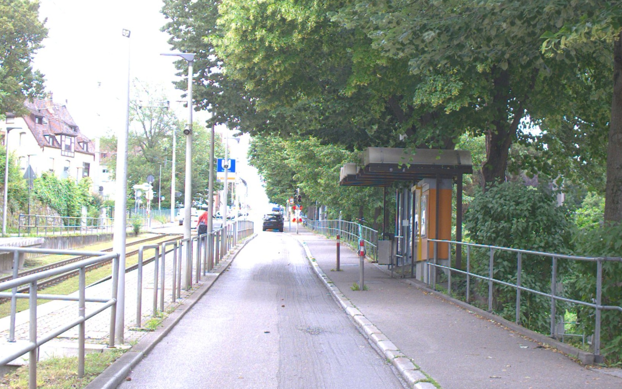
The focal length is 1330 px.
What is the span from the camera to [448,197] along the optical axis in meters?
25.9

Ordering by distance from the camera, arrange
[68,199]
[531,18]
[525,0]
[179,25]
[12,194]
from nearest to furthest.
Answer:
1. [531,18]
2. [525,0]
3. [179,25]
4. [12,194]
5. [68,199]

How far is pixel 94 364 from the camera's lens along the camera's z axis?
1183 centimetres

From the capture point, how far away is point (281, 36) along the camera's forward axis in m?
22.8

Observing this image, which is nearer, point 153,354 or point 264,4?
point 153,354

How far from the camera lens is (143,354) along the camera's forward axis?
12541 mm

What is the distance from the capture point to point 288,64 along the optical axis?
74.7 feet

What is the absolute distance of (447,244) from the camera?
1006 inches

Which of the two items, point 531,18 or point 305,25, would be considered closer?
point 531,18

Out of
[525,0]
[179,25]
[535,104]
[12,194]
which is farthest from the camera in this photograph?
[12,194]

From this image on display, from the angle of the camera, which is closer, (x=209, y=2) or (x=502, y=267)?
(x=502, y=267)

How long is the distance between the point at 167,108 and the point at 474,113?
792 inches

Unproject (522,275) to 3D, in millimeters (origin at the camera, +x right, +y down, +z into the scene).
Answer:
(3224, 1226, 20283)

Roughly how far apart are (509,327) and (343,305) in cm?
587

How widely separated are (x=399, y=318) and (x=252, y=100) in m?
12.7

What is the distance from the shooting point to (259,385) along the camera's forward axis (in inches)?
426

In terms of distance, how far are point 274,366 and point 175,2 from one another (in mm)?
20401

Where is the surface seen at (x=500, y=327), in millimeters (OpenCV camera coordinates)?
(2424, 1694, 17032)

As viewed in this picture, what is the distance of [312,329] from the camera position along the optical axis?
1712 centimetres

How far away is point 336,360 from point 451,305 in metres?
8.43

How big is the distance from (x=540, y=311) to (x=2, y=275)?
28535 millimetres

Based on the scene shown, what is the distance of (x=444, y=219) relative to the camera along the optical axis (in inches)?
1019

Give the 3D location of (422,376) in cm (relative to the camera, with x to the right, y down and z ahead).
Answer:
(96, 155, 1139)
